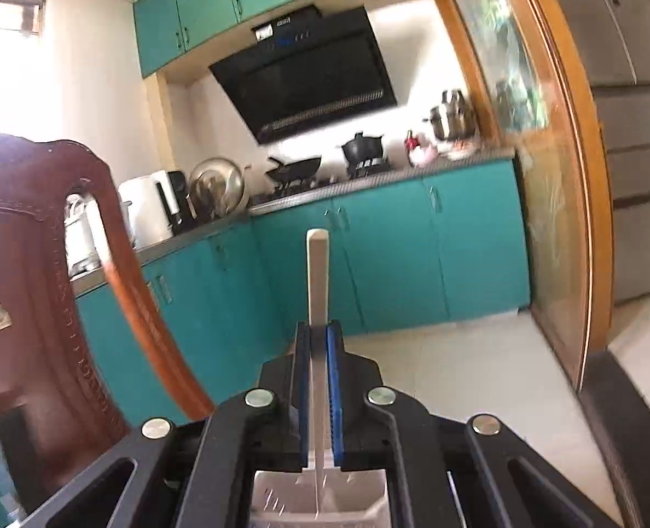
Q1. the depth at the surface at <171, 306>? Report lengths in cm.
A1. 102.9

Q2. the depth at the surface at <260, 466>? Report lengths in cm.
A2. 7.0

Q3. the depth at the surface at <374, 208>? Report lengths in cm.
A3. 147.3

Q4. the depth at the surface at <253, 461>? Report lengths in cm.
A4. 6.9

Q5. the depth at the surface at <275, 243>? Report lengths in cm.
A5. 164.0

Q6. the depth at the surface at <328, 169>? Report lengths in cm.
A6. 186.3

